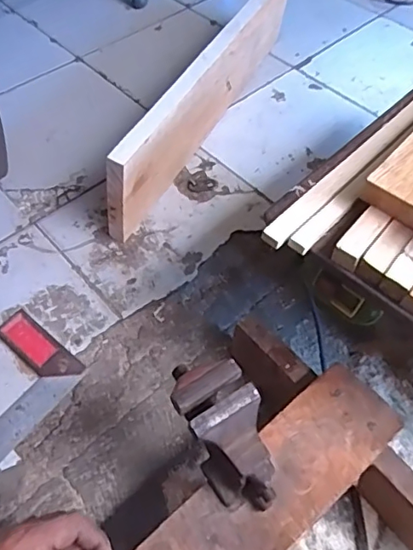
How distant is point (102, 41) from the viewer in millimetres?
1028

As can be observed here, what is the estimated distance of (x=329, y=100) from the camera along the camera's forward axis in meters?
0.95

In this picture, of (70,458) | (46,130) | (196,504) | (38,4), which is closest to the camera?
(196,504)

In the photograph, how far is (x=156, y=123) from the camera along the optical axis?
65.9 cm

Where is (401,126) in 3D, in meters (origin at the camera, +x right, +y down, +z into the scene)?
(0.204, -0.157, 0.556)

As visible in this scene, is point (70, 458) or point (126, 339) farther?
point (126, 339)

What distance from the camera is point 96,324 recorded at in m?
0.67

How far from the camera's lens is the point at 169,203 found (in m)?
0.79

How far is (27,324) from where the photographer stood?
2.144ft

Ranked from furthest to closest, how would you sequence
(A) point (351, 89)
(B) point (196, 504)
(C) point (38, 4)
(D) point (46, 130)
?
(C) point (38, 4), (A) point (351, 89), (D) point (46, 130), (B) point (196, 504)

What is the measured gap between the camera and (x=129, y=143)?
0.62 m

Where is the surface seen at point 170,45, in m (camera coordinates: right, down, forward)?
(-0.073, -0.482, 1.045)

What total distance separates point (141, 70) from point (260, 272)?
53.8 cm

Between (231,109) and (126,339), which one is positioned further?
(231,109)

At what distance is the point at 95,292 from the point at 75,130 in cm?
33.2

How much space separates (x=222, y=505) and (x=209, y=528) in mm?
21

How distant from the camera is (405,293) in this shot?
1.437 feet

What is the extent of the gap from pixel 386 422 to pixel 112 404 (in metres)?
0.29

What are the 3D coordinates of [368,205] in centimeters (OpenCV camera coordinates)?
(14.3, -6.4, 47.8)

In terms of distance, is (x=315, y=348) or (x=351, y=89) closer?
(x=315, y=348)

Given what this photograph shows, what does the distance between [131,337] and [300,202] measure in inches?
11.64

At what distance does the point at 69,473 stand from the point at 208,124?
1.806ft

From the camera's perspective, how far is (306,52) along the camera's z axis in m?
1.03
